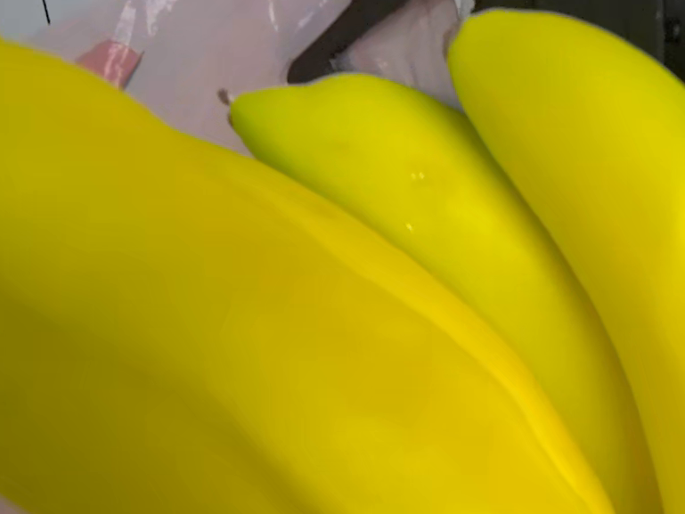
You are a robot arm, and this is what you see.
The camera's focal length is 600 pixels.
camera depth of the spot at pixel (515,445): 6.0 cm
the spot at pixel (543,169)–the spot at pixel (668,403) distance: 4.0 cm
more distant of the spot at pixel (621,191) / the spot at pixel (279,62): the spot at pixel (279,62)
depth reading for the spot at pixel (421,235): 10.4 cm
nearer to lens (the spot at pixel (430,28) / the spot at pixel (543,169)): the spot at pixel (543,169)
